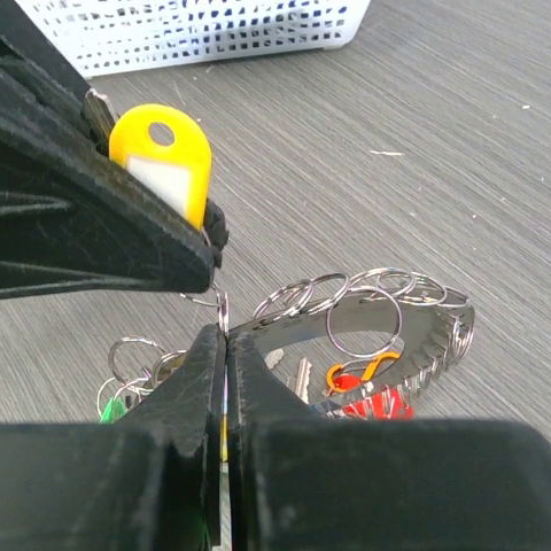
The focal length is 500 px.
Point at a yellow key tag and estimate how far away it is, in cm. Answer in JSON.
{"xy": [170, 167], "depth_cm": 10.6}
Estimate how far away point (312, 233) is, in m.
0.36
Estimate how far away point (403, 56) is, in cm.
44.1
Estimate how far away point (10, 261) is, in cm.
12.3
